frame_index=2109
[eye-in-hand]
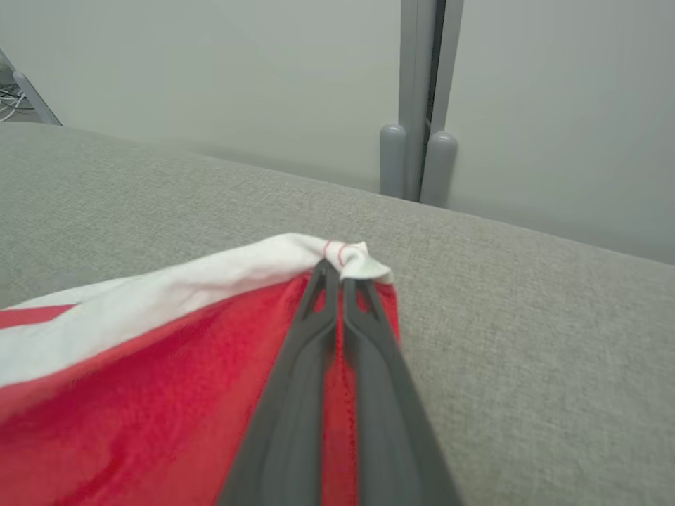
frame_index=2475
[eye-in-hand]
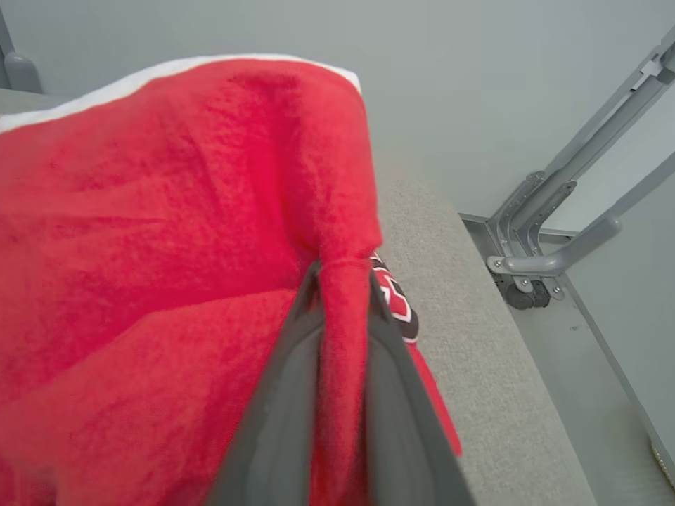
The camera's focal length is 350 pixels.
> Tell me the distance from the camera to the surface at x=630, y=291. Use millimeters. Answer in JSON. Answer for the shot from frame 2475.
{"value_mm": 652}
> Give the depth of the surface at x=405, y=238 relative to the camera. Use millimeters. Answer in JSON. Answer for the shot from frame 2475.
{"value_mm": 290}
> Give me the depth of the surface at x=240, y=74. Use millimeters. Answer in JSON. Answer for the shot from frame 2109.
{"value_mm": 545}
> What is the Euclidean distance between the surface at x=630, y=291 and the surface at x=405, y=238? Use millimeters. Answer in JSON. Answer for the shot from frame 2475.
{"value_mm": 632}
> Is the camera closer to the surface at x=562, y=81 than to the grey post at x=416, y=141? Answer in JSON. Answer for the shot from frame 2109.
{"value": true}
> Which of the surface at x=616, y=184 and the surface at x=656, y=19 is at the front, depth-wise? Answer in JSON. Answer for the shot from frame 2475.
{"value": "surface at x=656, y=19"}
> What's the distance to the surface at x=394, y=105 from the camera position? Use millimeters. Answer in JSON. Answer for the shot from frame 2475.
{"value_mm": 621}
